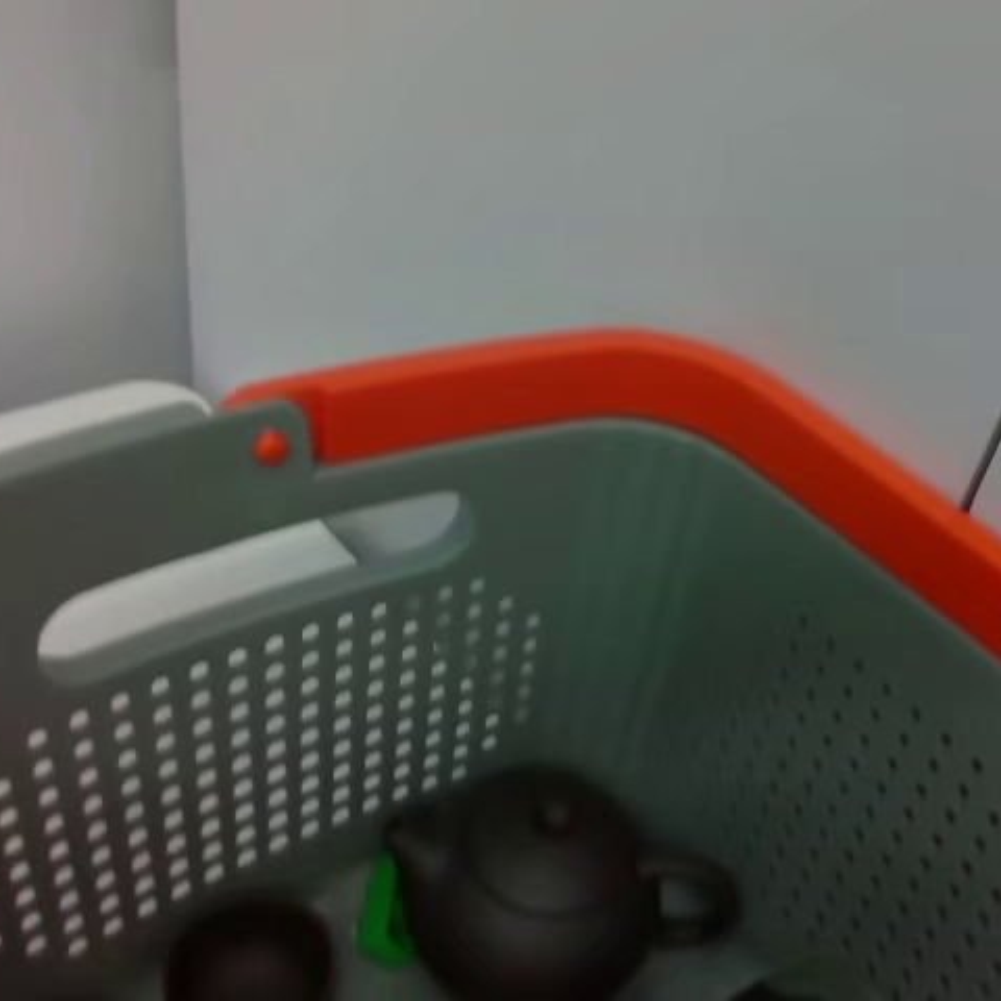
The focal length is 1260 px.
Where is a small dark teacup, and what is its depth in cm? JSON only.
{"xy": [251, 958], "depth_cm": 38.7}
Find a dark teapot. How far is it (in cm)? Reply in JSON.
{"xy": [534, 887], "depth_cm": 38.5}
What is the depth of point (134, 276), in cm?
58.6
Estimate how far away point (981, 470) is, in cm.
31.4
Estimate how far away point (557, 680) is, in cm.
42.2
